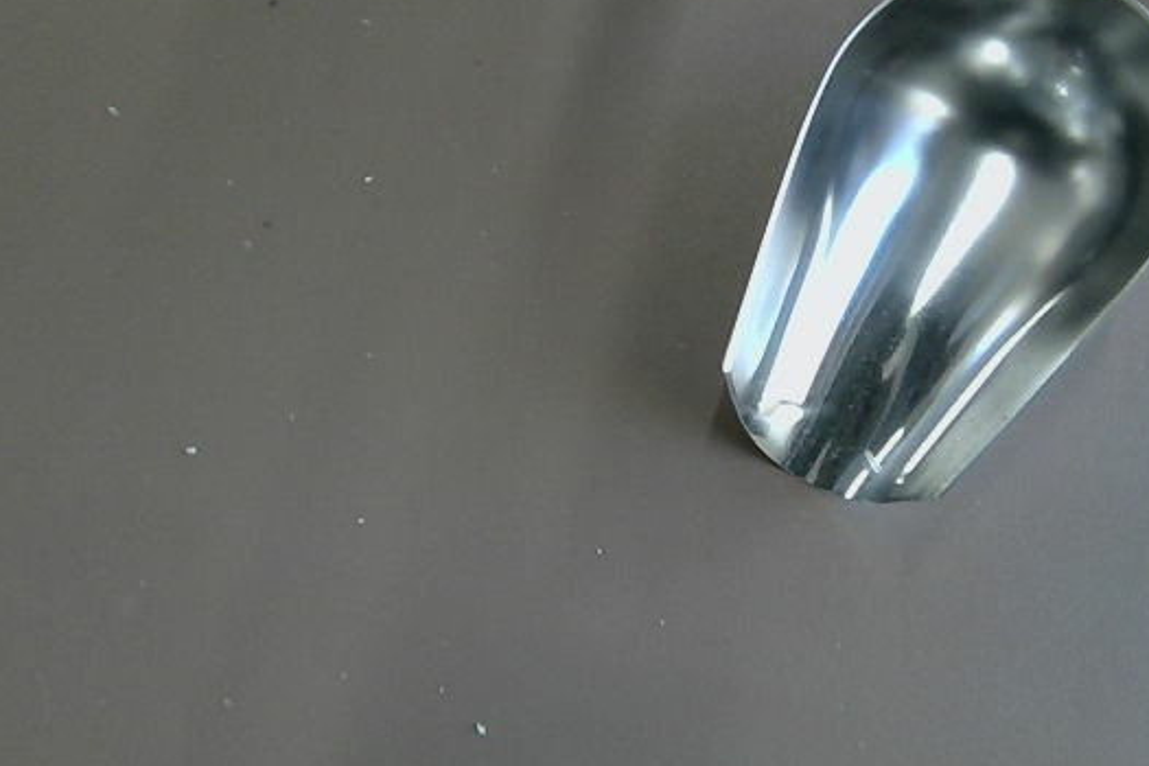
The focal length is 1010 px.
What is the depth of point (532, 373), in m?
0.300
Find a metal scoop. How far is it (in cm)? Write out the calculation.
Pixel: (968, 230)
Edges: (837, 52), (1121, 292)
Span in the image = √((1121 - 837)² + (292 - 52)²) = 372 px
Actual span ≈ 9.8 cm
Depth = focal length × actual span / span in the image = 1010 × 9.8 / 372 = 26.6 cm
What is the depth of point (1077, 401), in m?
0.293
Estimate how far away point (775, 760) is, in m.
0.280
